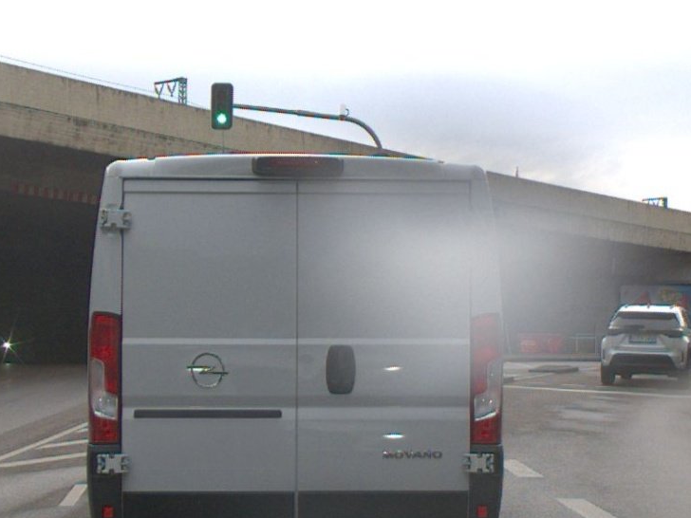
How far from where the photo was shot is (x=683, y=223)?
69.3m

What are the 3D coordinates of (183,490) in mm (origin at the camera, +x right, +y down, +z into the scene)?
(-759, 1043, 7190)

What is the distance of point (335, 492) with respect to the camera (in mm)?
7216

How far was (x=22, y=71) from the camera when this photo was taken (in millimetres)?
38838

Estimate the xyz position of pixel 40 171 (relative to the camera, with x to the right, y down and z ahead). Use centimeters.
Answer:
(-849, -233, 4265)

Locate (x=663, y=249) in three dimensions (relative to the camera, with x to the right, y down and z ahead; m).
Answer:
(14.66, -0.45, 70.67)

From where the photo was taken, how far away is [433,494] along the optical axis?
7.22 metres

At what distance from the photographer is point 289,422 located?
722 centimetres

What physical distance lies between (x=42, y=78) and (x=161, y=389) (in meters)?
33.3

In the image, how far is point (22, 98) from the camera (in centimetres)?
3876

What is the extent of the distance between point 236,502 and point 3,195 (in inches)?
1450

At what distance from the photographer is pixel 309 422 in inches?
286

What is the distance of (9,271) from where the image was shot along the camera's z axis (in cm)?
7329

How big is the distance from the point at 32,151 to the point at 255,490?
34.8 metres

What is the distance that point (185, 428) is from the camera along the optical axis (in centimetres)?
717
